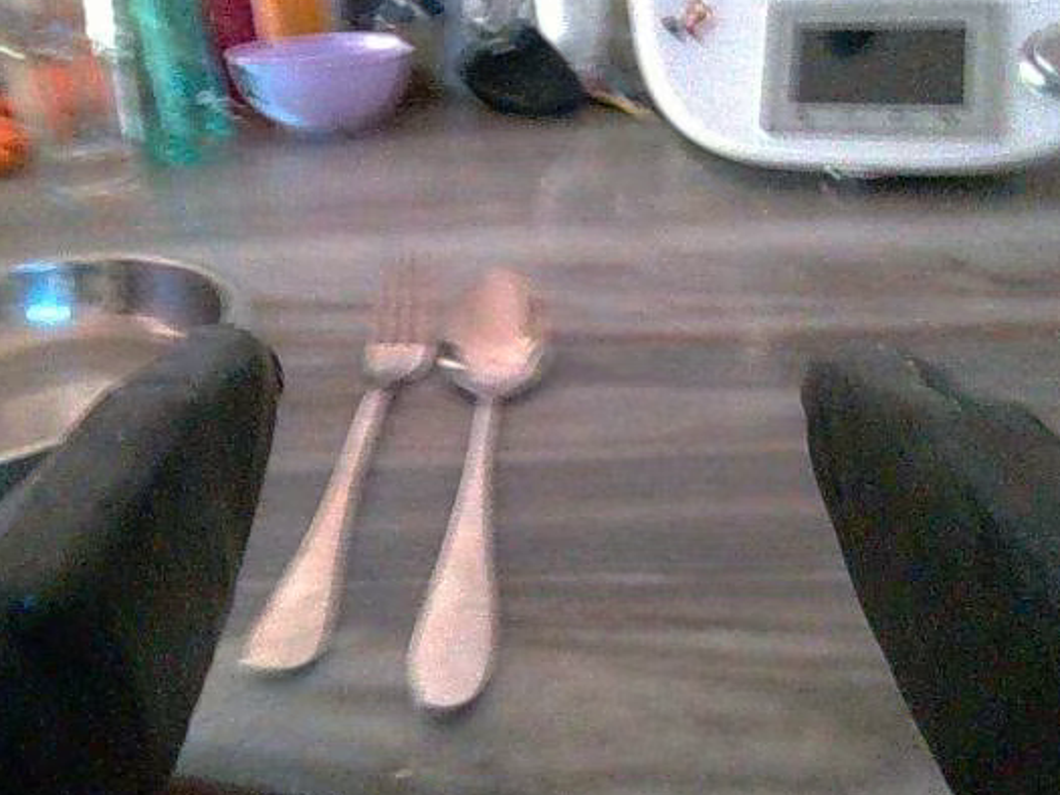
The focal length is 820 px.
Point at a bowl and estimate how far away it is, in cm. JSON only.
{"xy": [295, 87], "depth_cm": 61.6}
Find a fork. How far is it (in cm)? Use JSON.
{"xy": [289, 636], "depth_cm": 19.6}
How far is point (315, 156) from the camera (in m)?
0.603
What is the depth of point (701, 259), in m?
0.394
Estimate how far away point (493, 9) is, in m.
0.708
